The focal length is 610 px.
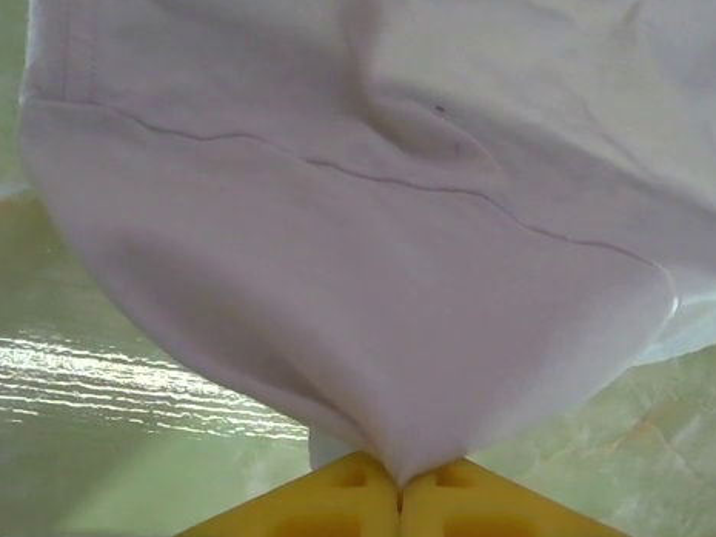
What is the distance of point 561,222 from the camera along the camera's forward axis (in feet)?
0.788

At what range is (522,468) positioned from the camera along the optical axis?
0.894 feet

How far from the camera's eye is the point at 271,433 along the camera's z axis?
0.706 ft

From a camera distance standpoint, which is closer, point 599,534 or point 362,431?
point 599,534

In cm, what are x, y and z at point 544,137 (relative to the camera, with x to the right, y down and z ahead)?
(7.6, -5.3, 24.1)

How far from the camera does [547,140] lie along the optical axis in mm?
242

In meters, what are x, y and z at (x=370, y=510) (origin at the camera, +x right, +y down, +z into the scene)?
(0.002, 0.028, 0.072)

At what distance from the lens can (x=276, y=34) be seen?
0.633 feet

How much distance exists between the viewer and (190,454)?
0.204 meters

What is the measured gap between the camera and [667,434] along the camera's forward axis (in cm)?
31.5

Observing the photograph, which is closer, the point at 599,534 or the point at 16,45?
the point at 599,534

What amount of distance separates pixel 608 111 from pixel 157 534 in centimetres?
23.7

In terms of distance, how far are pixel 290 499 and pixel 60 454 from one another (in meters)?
0.141

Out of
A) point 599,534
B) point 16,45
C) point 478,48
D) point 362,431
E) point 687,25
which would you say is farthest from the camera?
point 687,25

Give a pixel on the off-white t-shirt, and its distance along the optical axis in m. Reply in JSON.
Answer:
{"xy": [408, 194], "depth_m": 0.213}

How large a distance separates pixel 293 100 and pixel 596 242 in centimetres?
13.4

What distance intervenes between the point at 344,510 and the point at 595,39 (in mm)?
231

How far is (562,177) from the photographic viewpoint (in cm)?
24.5
